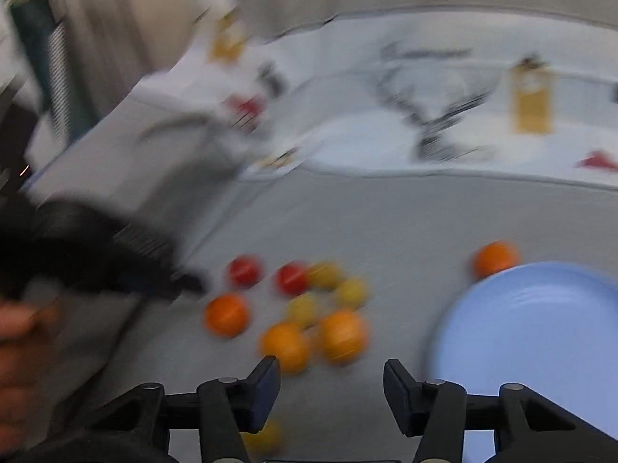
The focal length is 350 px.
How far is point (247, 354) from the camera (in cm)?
28.7
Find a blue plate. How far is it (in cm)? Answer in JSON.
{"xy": [559, 329], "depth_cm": 23.1}
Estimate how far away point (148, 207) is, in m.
0.322
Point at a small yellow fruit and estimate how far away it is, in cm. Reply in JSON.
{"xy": [326, 274], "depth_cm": 30.3}
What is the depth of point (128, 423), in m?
0.072
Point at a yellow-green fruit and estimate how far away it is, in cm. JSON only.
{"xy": [352, 293], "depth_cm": 28.5}
